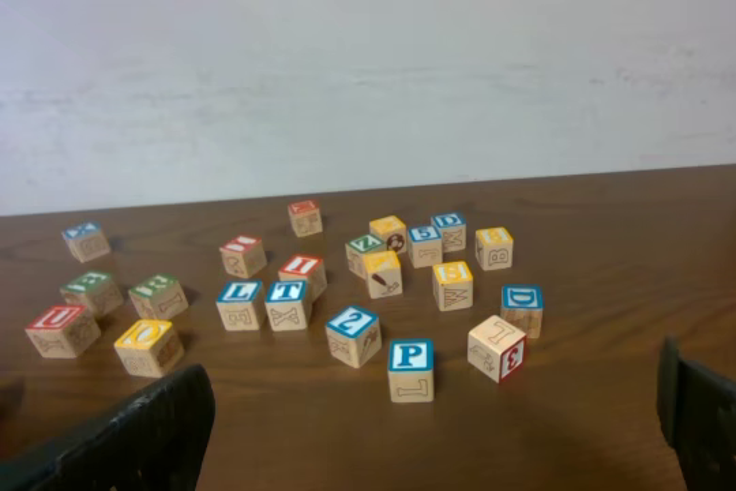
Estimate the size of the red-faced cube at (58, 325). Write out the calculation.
Physical span ≈ 4.1 cm
Opposite edges: (47, 311), (80, 352)
Span in pixels = √((80 − 47)² + (352 − 311)²) = 53 px
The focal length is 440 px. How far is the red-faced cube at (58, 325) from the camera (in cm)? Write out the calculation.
Depth = focal length × physical span / span in pixels = 440 × 4.1 / 53 = 34.0 cm
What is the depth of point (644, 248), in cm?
46.2
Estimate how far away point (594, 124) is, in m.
0.61
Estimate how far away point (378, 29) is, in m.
0.53
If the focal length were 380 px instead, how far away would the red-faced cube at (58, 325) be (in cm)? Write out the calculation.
Depth = focal length × physical span / span in pixels = 380 × 4.1 / 53 = 29.4 cm
